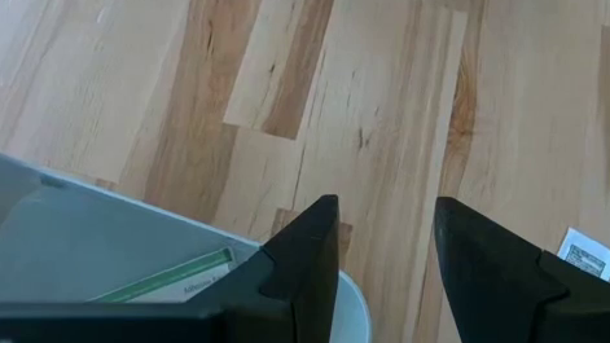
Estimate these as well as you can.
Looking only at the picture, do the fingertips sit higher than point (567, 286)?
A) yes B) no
A)

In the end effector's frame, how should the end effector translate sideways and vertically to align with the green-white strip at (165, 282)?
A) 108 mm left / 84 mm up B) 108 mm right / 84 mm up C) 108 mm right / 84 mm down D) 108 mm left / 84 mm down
D)

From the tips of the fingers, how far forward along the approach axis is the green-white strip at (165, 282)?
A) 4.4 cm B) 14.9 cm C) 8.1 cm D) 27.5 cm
C)

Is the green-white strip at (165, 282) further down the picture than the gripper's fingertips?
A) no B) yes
B)

